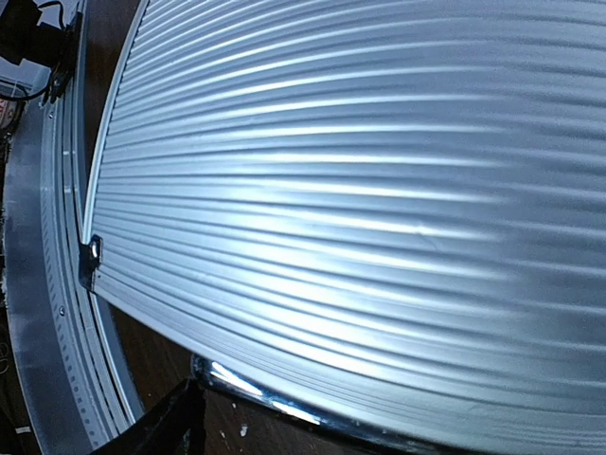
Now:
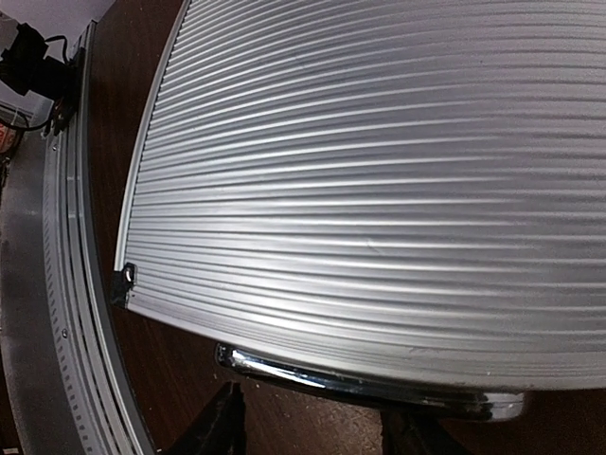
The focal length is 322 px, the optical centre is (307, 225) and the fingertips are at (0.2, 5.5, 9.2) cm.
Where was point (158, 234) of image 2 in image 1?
[127, 200]
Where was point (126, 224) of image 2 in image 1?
[94, 186]
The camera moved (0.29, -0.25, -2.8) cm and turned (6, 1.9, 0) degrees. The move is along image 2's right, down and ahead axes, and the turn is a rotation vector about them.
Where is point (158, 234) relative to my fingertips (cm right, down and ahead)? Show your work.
In image 1: (127, 200)
Lens distortion: too large to triangulate
Depth ≈ 10.7 cm
Right of the camera ≈ -5.3 cm
Down from the camera ≈ 0.3 cm
Offset = (right, down, depth) - fingertips = (-5.3, 0.3, 10.7) - (0.2, 5.5, 9.2) = (-5.5, -5.2, 1.5) cm
Is that point where the fingertips would close? no
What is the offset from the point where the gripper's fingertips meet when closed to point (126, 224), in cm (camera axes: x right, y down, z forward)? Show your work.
In image 1: (94, 186)
Lens distortion: too large to triangulate
Depth ≈ 11.8 cm
Right of the camera ≈ -7.5 cm
Down from the camera ≈ -0.1 cm
Offset = (right, down, depth) - fingertips = (-7.5, -0.1, 11.8) - (0.2, 5.5, 9.2) = (-7.7, -5.6, 2.6) cm
Is that point where the fingertips would close? no
